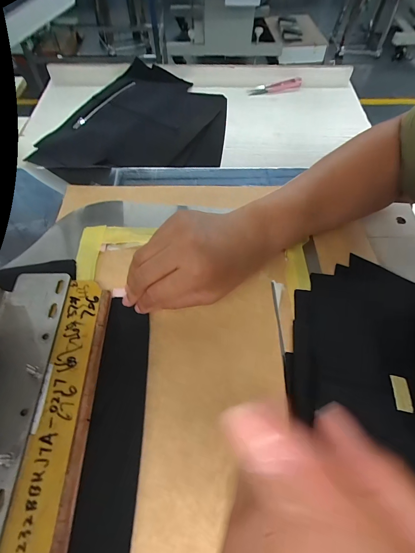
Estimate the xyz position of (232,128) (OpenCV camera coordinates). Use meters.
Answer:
(0.040, -0.236, 0.462)

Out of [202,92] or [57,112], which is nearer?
[202,92]

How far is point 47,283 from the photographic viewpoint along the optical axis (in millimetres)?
281

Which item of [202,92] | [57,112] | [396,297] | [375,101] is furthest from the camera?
[375,101]

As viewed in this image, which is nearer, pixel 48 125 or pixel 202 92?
pixel 202 92

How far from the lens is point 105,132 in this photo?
44.4cm

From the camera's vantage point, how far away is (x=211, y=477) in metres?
0.212

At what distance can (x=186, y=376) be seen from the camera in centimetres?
24.9

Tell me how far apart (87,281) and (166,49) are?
2.548m

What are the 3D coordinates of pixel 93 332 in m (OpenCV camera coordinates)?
(-0.103, 0.051, 0.262)

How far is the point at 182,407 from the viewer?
23.8 centimetres

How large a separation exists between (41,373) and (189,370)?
4.82 inches

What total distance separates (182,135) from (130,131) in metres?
0.080

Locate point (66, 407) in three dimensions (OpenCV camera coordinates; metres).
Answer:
(-0.111, 0.103, 0.229)

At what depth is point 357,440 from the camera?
0.113m

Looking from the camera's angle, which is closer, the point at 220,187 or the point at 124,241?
the point at 124,241

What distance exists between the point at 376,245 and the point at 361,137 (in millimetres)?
125

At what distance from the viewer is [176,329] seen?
268mm

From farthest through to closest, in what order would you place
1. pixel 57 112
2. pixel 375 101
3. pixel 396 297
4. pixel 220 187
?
pixel 375 101, pixel 57 112, pixel 220 187, pixel 396 297

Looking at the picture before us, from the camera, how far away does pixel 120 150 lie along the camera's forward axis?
1.383ft

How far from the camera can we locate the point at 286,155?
1.410 ft

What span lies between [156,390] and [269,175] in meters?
0.295

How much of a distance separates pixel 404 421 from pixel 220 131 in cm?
44.1
